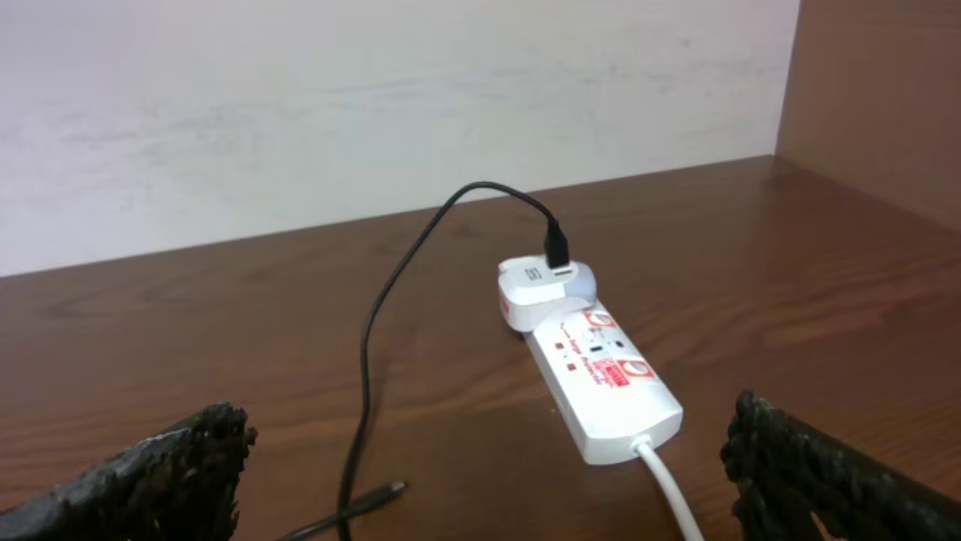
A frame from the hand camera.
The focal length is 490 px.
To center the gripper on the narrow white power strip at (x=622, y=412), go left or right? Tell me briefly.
Should be right.
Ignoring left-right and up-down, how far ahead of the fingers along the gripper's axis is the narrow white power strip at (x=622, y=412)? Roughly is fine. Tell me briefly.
Around 15 centimetres forward.
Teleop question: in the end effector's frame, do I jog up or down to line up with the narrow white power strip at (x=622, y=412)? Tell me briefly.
Move down.
